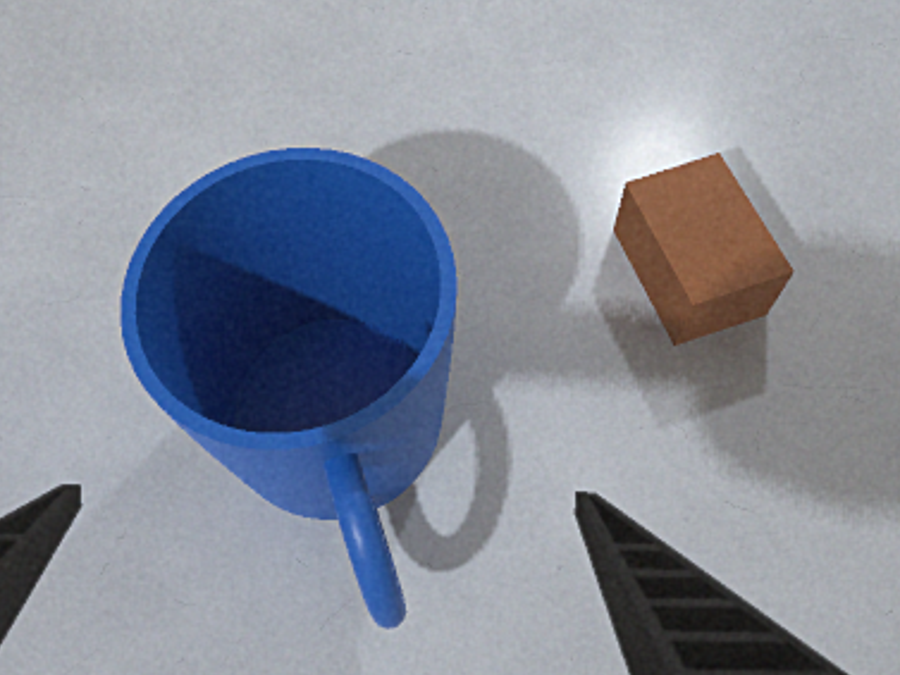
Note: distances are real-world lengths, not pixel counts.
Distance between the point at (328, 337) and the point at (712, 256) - 5.6 inches
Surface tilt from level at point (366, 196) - 88°
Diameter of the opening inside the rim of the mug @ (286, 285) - 3.4 inches
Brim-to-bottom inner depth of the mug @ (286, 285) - 3.8 inches
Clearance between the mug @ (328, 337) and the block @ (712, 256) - 3.3 inches
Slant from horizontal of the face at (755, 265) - 0°
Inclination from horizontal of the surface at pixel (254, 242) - 86°
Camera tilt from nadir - 25°
